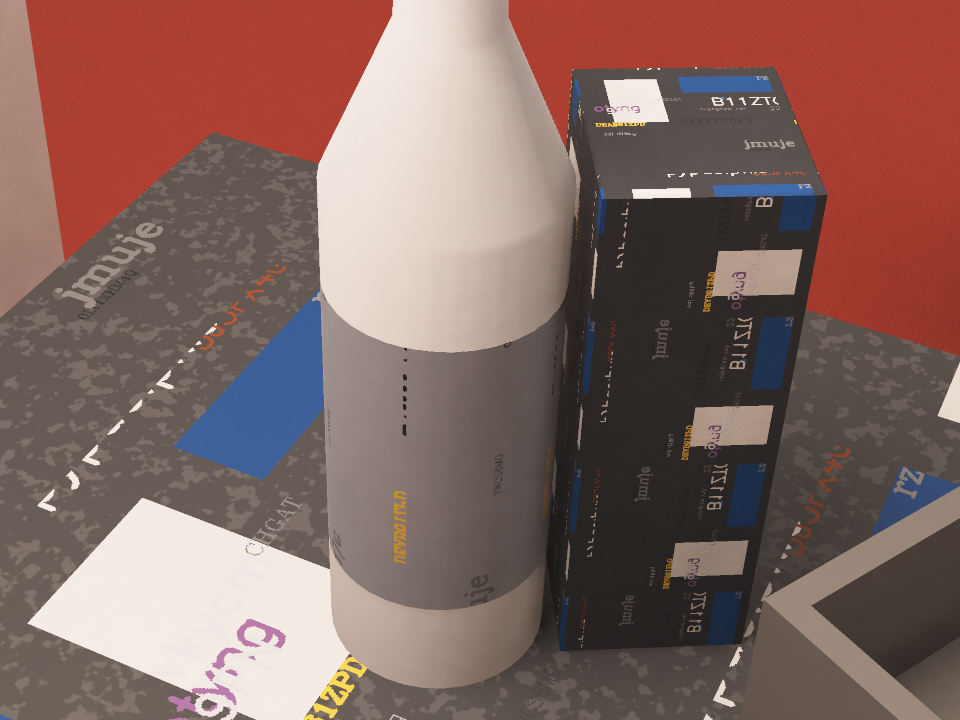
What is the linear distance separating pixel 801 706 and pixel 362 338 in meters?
0.178

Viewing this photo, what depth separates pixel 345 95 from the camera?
2650 mm

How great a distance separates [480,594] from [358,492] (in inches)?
2.20

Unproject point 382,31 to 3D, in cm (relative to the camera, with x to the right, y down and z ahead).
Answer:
(-15.8, -53.3, 280.6)

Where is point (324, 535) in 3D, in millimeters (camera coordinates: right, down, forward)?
(-59, 66, 651)

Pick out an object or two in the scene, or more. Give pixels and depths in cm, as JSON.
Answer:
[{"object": "box", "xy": [676, 348], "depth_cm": 52.5}]

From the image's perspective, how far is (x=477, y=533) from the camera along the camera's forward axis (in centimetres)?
55.1

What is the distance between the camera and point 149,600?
0.623 meters

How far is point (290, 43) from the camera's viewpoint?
2.767 m

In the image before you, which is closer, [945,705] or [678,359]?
[678,359]

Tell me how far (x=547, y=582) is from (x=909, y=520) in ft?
0.461

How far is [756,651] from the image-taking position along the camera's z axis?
546 millimetres

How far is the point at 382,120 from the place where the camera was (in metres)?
0.474

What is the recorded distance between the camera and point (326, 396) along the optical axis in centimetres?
54.7

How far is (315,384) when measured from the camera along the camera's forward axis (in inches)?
28.28

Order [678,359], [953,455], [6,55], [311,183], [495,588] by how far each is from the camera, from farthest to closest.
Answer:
[6,55], [311,183], [953,455], [495,588], [678,359]

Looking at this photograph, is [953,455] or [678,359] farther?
[953,455]

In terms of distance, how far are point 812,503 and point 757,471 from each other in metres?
0.120
